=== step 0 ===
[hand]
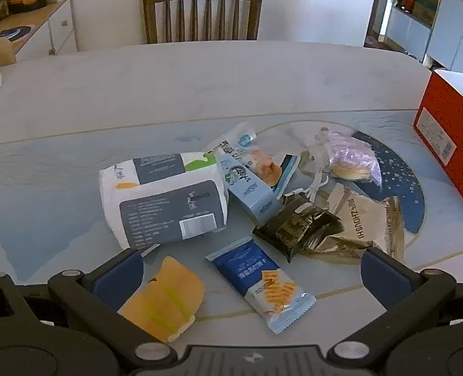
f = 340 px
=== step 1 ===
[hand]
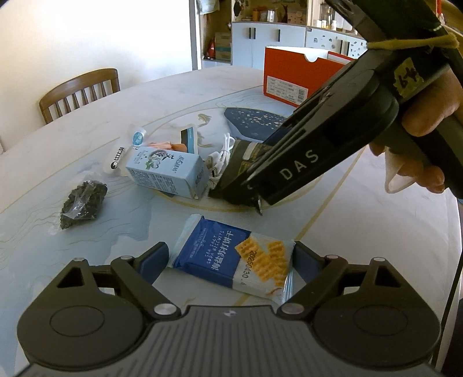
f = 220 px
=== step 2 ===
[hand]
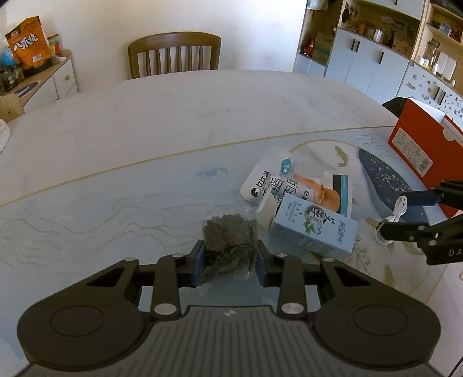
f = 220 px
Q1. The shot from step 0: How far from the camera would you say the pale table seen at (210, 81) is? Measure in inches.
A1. About 22.2in from the camera.

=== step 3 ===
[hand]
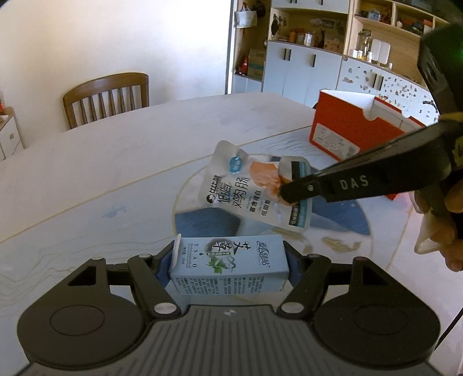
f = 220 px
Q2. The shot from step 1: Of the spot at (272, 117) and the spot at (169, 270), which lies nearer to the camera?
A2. The nearer one is the spot at (169, 270).

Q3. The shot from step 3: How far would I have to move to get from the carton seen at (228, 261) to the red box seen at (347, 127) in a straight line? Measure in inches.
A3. 12.6in or so.

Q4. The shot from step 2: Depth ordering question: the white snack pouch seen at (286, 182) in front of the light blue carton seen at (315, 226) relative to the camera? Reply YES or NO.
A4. NO

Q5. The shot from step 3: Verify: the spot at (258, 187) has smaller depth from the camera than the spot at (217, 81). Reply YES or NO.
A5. YES

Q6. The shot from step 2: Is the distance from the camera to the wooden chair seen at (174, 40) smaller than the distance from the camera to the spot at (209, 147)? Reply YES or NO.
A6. NO

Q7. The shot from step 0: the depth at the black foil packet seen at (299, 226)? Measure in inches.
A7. It's 12.2in away.

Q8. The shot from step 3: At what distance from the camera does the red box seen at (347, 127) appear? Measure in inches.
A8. Looks like 12.5in.

